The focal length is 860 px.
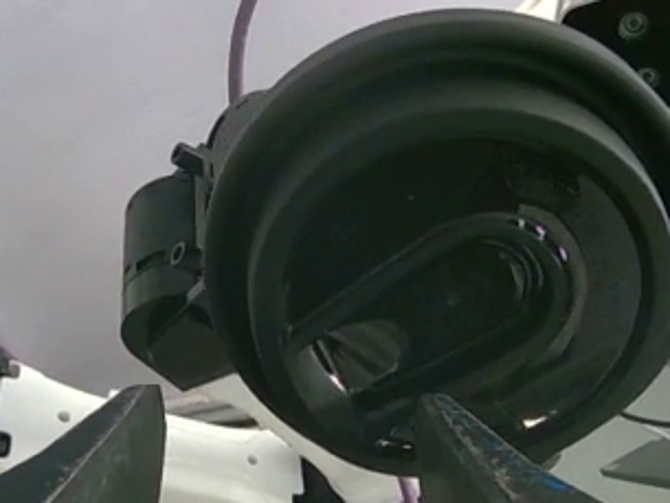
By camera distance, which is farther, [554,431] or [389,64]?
[554,431]

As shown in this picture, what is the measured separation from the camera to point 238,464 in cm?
49.7

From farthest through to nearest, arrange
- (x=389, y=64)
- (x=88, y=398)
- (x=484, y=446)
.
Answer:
(x=88, y=398) > (x=389, y=64) > (x=484, y=446)

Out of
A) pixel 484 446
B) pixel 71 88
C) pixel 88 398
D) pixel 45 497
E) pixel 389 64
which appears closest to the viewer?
pixel 45 497

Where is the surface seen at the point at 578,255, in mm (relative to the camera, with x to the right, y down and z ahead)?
(39, 1, 139)

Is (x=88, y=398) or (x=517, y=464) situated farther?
(x=88, y=398)

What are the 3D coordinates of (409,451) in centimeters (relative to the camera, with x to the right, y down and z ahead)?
(1.3, 3.6, 15.5)

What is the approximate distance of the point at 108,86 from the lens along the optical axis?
650 mm

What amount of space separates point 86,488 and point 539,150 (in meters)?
0.081

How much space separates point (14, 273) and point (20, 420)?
0.331 metres

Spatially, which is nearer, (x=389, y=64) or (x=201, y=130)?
(x=389, y=64)

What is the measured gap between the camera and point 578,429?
0.155 meters

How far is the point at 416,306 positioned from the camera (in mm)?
143

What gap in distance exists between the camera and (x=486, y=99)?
12.9cm

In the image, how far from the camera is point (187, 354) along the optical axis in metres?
0.341

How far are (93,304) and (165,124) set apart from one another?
0.190 metres

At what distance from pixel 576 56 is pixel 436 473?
0.216 ft

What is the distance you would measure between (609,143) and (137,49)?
55.3cm

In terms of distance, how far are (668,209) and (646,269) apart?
10mm

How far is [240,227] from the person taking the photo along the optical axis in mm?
138

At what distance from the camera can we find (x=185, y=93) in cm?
65.6

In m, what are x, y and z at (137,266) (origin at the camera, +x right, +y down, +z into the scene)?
(-0.081, 0.007, 0.350)

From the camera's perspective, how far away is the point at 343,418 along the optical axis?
15.0cm
